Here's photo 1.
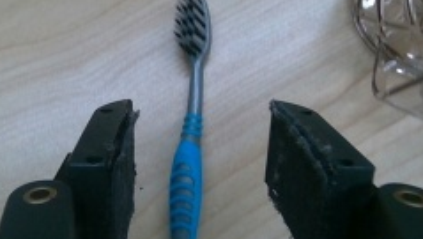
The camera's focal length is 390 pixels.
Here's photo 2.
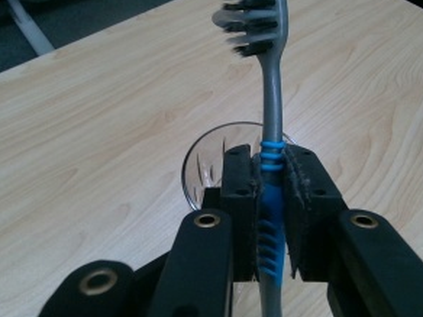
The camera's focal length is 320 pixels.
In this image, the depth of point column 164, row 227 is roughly 27.3 cm.
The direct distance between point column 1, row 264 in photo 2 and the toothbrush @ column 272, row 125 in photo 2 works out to 26.3 cm.
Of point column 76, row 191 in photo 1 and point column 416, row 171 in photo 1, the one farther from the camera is point column 416, row 171 in photo 1.
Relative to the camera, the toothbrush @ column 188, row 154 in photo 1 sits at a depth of 14.9 cm.
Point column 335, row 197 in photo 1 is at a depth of 7.8 cm.
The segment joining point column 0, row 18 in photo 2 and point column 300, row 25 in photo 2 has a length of 162.1 cm.
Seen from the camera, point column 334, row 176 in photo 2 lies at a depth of 29.6 cm.
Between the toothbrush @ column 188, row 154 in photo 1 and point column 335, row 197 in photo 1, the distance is 7.8 cm.
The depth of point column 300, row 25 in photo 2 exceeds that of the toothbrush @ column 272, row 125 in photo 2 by 33.1 cm.
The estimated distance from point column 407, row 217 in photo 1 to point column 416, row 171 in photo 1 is 10.8 cm.
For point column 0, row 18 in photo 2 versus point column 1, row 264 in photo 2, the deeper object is point column 0, row 18 in photo 2.
